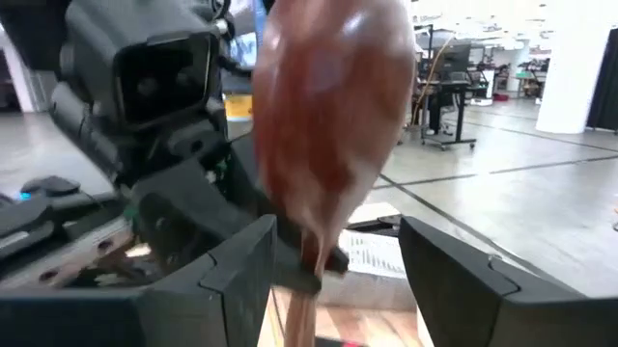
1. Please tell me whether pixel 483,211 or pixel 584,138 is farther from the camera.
Pixel 584,138.
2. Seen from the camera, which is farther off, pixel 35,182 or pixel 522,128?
Pixel 522,128.
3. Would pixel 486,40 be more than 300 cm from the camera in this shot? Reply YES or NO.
YES.
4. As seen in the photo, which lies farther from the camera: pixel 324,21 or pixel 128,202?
Pixel 128,202.
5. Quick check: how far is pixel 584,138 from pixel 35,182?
675 cm.
